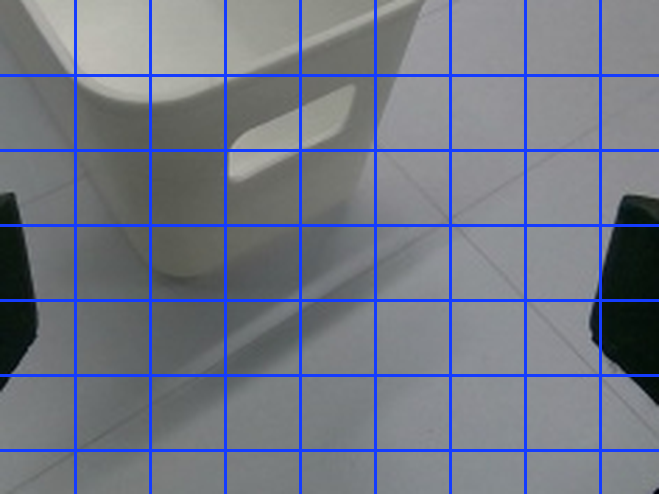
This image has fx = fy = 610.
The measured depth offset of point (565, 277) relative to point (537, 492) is 1.6 in.
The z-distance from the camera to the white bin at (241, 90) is 5.3 in.
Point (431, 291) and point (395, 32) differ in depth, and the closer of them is point (395, 32).
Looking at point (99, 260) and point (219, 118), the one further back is point (99, 260).
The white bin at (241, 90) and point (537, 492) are 5.7 in apart.
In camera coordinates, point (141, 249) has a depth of 7.5 in.
